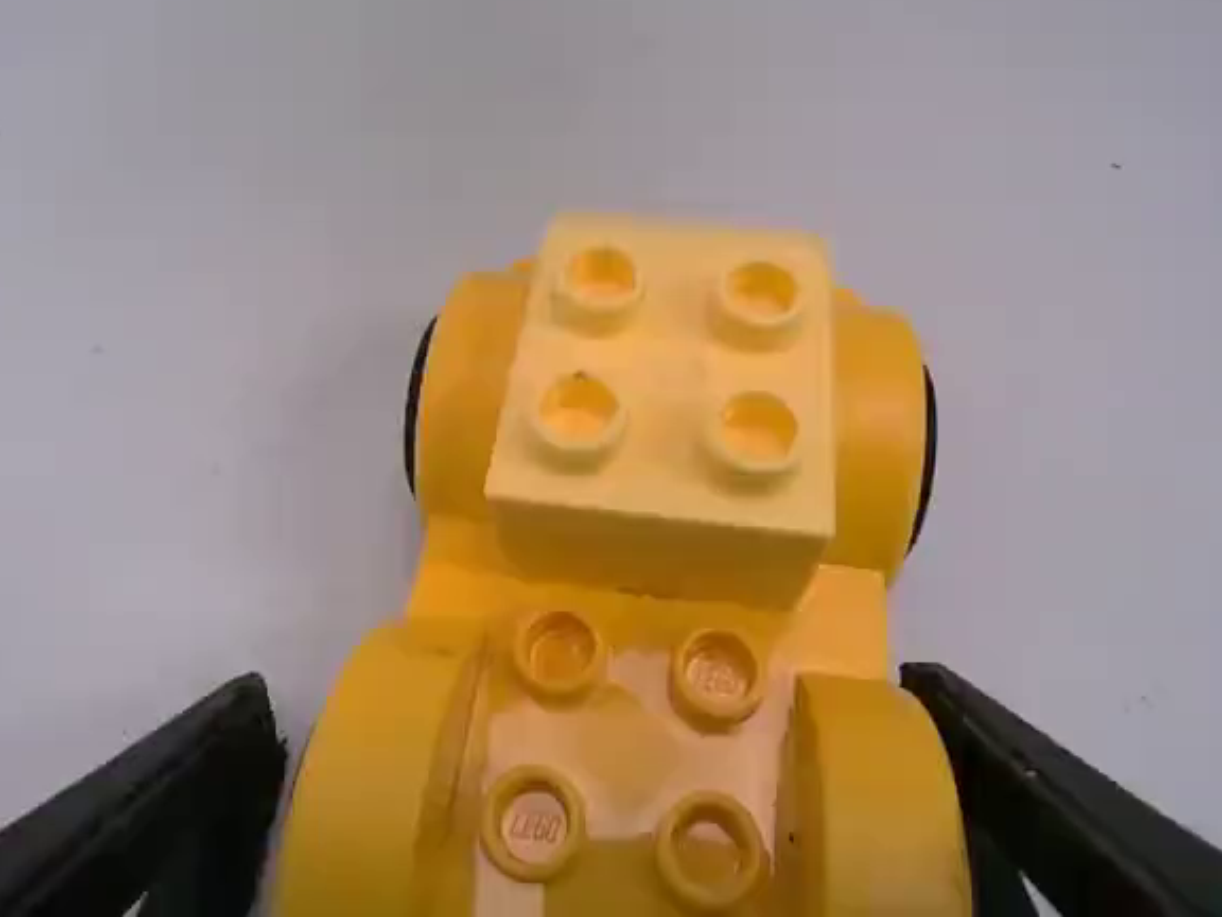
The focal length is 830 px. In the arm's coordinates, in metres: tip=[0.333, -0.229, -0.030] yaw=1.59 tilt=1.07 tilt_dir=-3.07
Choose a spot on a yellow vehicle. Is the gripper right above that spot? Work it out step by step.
Yellow vehicle: pixel (658, 538)
Spot straight below the gripper: (586, 716)
Gap right in the image ≈ 0.008 m
Gap up in the image ≈ 0.008 m
Image right, in the arm's axes = (cos(yaw), sin(yaw)) = (cos(1.59), sin(1.59)) = (-0.019, 1.000)
Image up, in the arm's axes = (-sin(yaw), cos(yaw)) = (-1.000, -0.019)
Move = gap right * image right + gap up * image up = 0.008 * (-0.019, 1.000) + 0.008 * (-1.000, -0.019) = (-0.008, 0.008) m
New position = tip + move = (0.333, -0.229) + (-0.008, 0.008) = (0.325, -0.221) m
Length of the move = sqrt((-0.008)^2 + 0.008^2) = 0.011 m
Lined up (within 0.02 m)? 0.011 < 0.02, so yes
